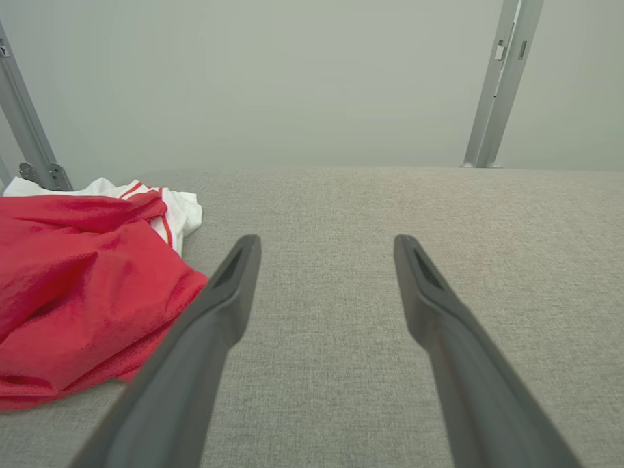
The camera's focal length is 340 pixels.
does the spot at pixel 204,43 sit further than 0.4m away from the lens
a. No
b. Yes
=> b. Yes
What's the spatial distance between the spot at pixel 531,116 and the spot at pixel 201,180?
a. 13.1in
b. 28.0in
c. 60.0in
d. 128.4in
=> b. 28.0in
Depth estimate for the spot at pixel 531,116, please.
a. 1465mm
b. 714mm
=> b. 714mm
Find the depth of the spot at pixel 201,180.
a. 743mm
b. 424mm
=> b. 424mm
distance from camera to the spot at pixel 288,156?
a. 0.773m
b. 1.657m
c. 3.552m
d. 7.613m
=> a. 0.773m
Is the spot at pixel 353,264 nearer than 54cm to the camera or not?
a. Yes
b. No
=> a. Yes
